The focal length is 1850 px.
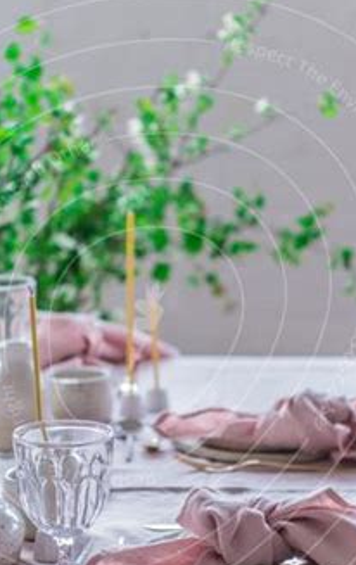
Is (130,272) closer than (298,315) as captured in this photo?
Yes

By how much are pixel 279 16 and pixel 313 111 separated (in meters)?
0.18

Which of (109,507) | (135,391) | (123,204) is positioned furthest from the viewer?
(123,204)

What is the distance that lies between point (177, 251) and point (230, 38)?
1.31 feet

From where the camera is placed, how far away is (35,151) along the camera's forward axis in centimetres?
330

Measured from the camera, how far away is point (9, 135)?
9.67ft

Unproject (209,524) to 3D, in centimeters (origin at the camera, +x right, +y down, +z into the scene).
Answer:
(3, 20, 155)

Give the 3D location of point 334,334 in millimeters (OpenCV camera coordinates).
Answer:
(290, 96, 3435)

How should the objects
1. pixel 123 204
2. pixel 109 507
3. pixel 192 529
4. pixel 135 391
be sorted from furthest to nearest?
pixel 123 204
pixel 135 391
pixel 109 507
pixel 192 529

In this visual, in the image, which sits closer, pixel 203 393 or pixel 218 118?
pixel 203 393

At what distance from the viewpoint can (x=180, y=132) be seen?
3292 mm

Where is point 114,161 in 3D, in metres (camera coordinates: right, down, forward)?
(-0.12, -0.22, 3.40)

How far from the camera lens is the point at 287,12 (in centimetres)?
337

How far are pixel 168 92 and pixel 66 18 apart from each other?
0.40m

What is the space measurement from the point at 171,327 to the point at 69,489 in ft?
6.53

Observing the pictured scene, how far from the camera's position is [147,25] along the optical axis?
3.40 meters

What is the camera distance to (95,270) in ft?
10.6

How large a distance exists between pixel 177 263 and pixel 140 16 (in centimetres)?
46

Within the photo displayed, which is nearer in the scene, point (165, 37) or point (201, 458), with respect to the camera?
point (201, 458)

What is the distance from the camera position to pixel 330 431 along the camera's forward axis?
1968mm

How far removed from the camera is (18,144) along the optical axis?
9.94 feet

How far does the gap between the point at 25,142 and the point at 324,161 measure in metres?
0.63

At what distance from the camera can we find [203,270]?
11.1 ft
